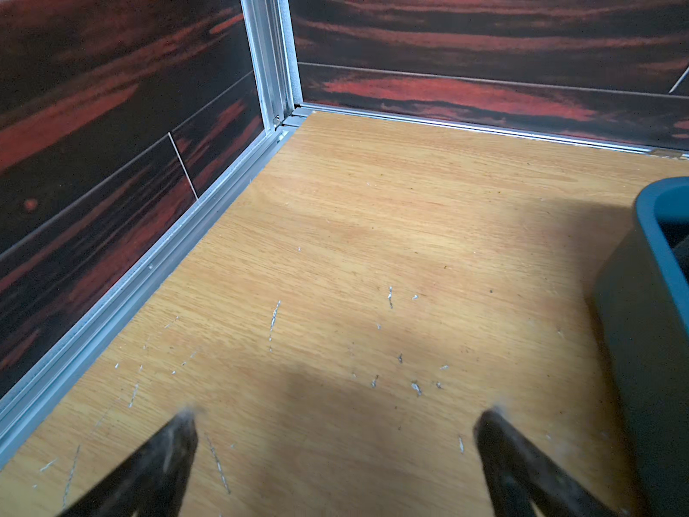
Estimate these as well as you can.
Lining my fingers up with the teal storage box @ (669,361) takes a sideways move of 6 in to the right.
